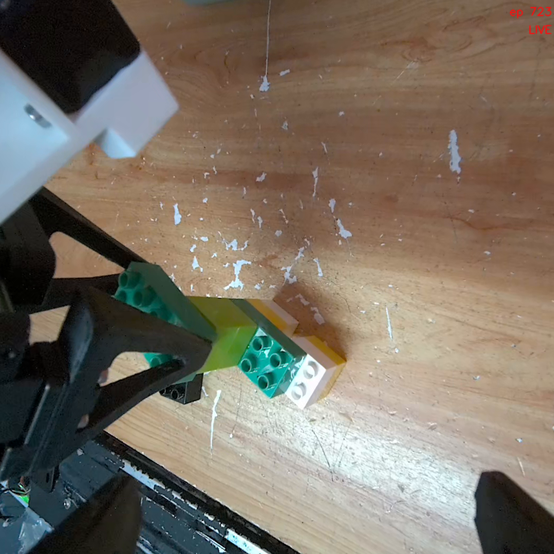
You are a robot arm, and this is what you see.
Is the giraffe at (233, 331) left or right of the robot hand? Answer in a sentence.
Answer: Relative to my fingers, the giraffe at (233, 331) is on my left.
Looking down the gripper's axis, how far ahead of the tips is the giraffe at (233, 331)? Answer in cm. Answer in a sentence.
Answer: The remaining forward travel before the fingers are even with the giraffe at (233, 331) is 12 cm.
